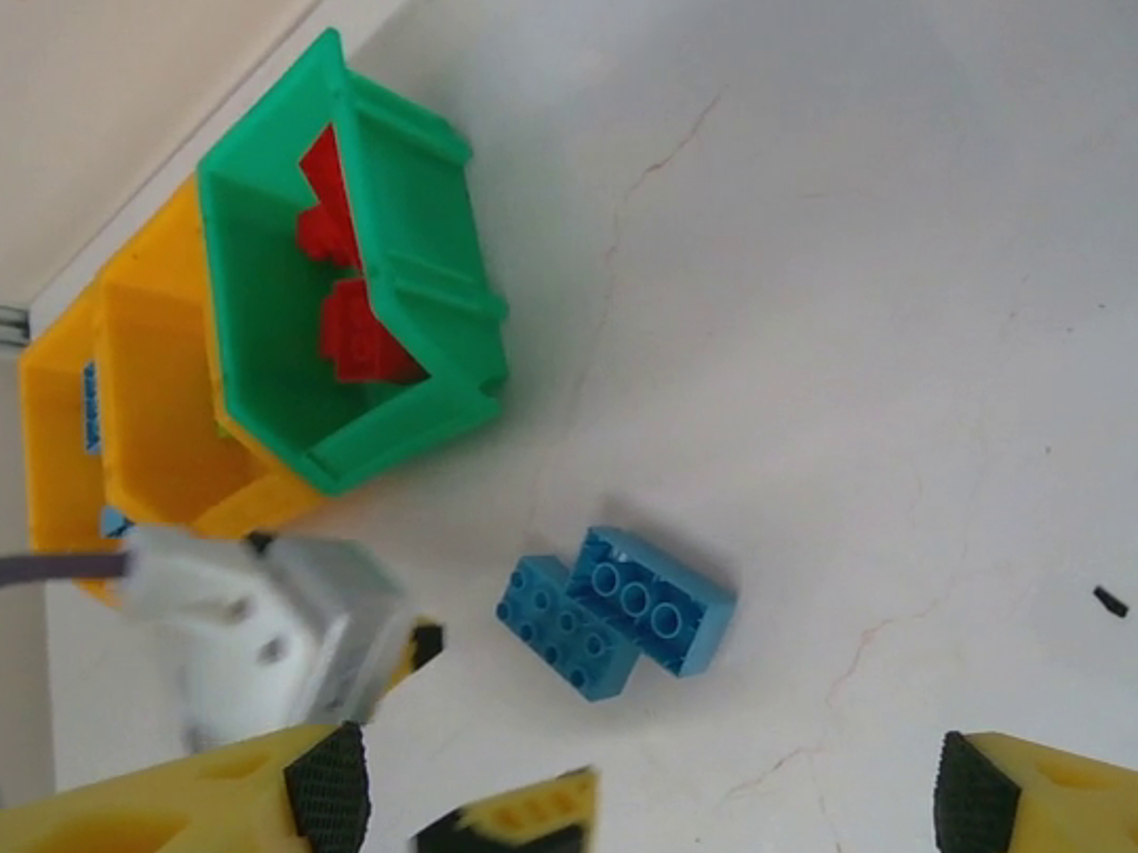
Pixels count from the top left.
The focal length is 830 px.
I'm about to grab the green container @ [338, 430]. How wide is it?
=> 13.1 centimeters
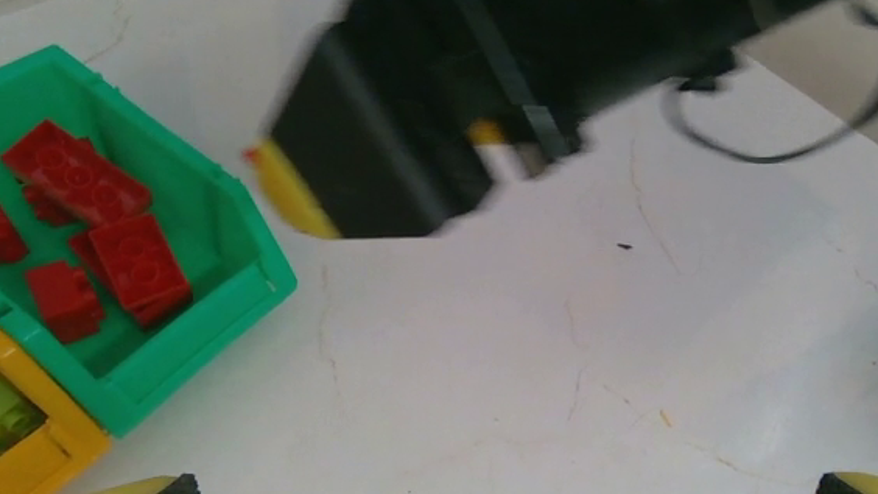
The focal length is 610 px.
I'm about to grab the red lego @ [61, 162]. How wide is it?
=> 3.4 centimeters
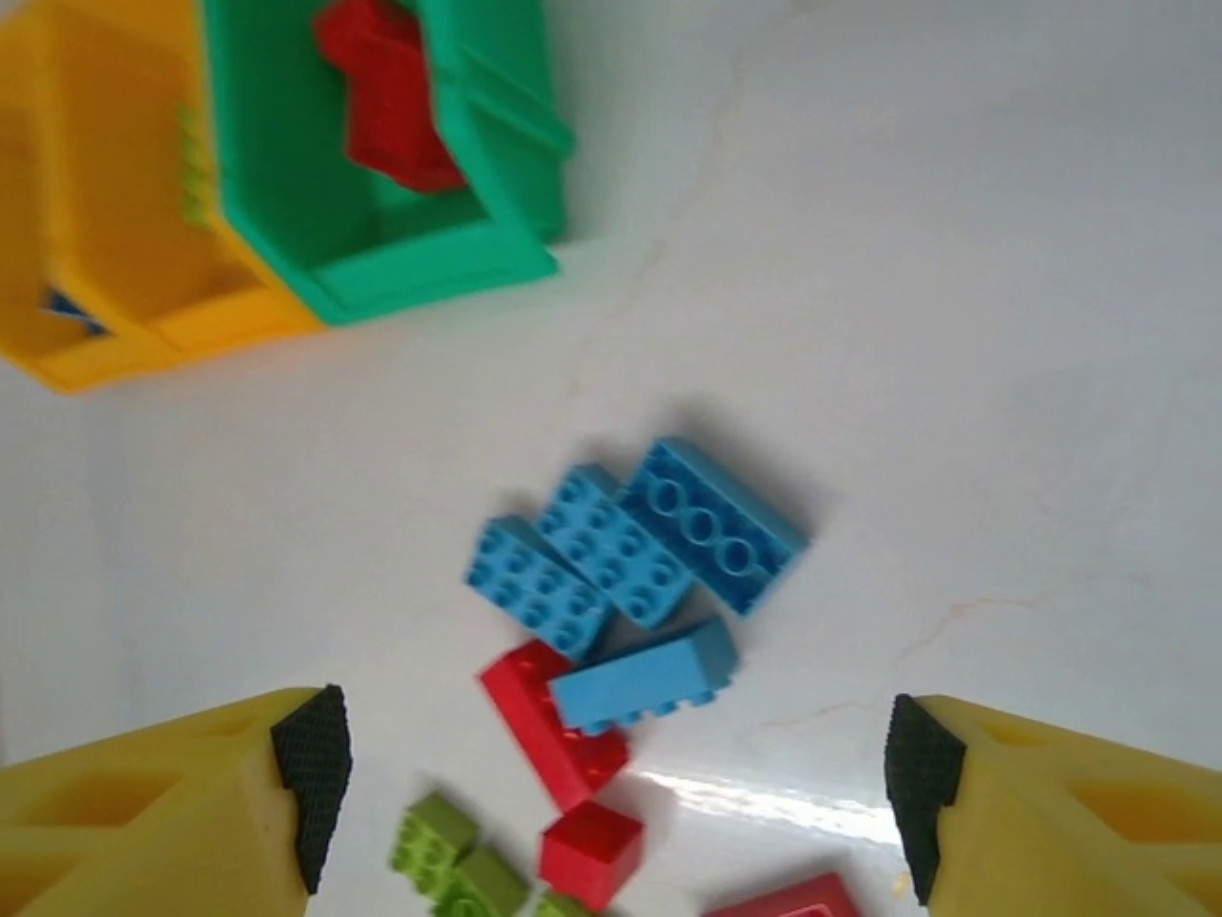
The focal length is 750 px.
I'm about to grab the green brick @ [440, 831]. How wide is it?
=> 3.0 centimeters
